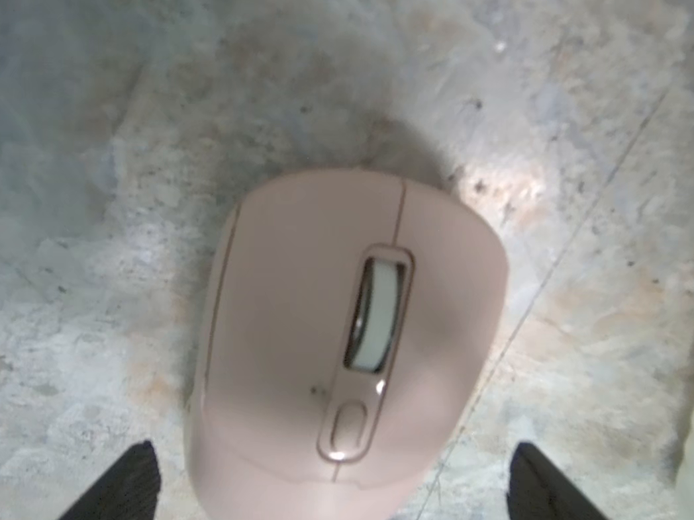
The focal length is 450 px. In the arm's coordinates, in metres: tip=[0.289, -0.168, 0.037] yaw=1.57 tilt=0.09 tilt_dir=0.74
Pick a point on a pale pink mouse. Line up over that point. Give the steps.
Pale pink mouse: pixel (343, 359)
Going straight down, the gripper lands at: (324, 348)
Error right in the image ≈ 0.002 m
Error up in the image ≈ 0.025 m (measured in the arm's xy plane; from this camera angle, the point appears below the landing spot)
Image right, in the arm's axes = (cos(yaw), sin(yaw)) = (cos(1.57), sin(1.57)) = (0.001, 1.000)
Image up, in the arm's axes = (-sin(yaw), cos(yaw)) = (-1.000, 0.001)
Move = error right × image right + error up × image up = 0.002 × (0.001, 1.000) + 0.025 × (-1.000, 0.001) = (-0.025, 0.002) m
Target = tip + move = (0.289, -0.168) + (-0.025, 0.002) = (0.264, -0.166) m
Distance to move = √((-0.025)² + 0.002²) = 0.025 m
Lined up already (within 0.02 m)? 0.025 ≥ 0.02, so no
